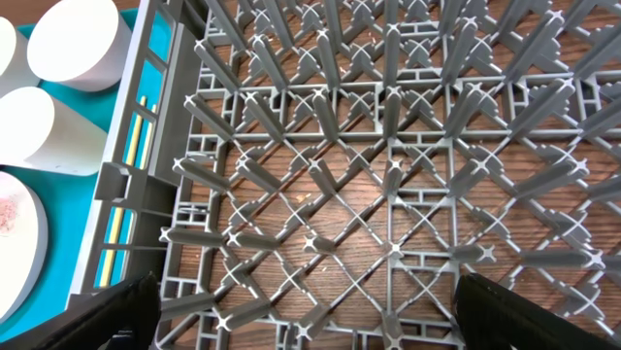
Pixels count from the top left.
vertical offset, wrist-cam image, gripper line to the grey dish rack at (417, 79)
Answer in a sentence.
Move 0.029 metres up.
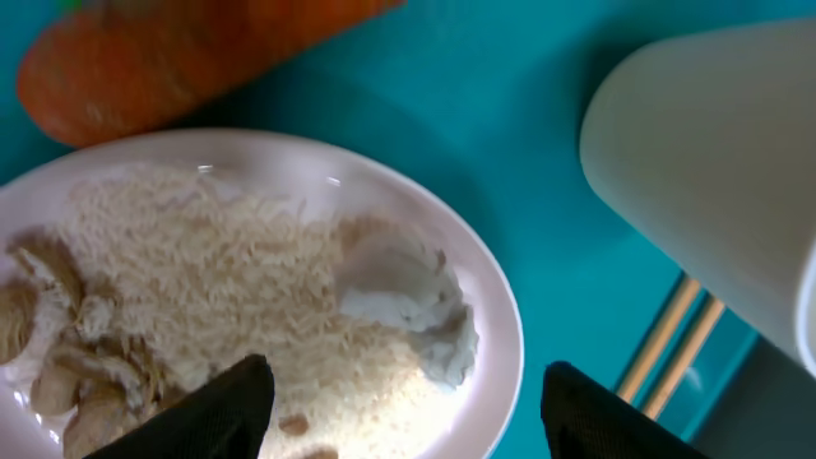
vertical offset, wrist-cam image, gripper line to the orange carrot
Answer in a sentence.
Move 0.067 metres up.
